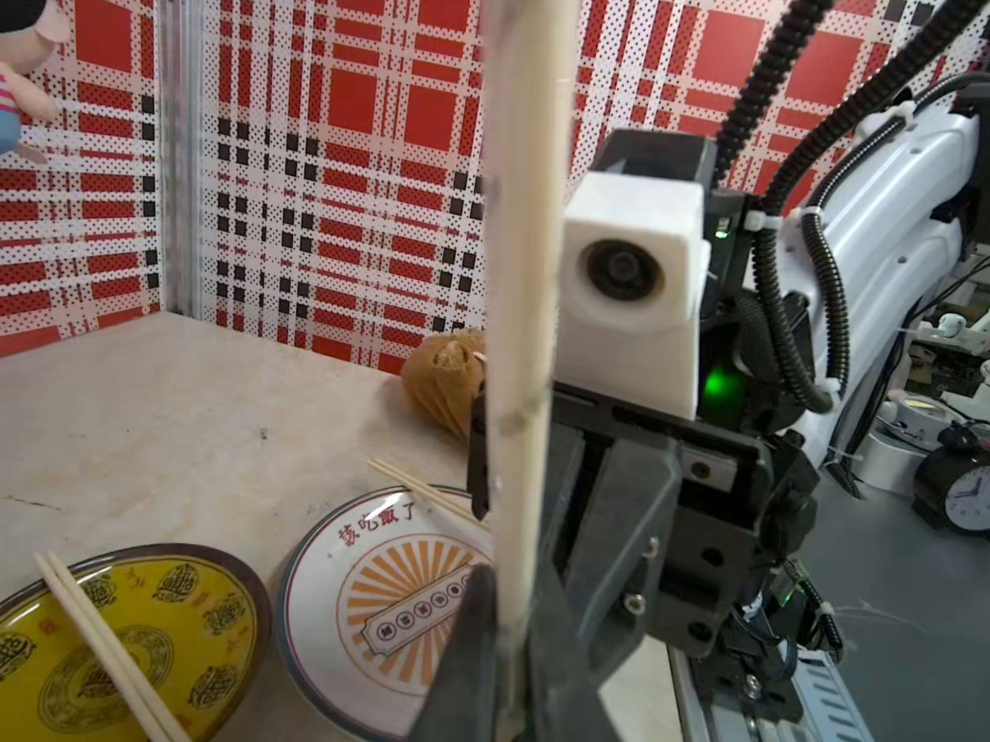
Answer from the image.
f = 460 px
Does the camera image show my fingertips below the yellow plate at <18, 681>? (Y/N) N
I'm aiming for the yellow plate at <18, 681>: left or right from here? left
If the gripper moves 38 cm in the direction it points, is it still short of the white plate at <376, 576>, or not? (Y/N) N
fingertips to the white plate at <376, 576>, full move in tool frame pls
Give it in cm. left 9.6 cm, down 21.3 cm, forward 16.0 cm
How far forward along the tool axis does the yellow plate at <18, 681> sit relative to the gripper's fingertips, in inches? 2.8 in
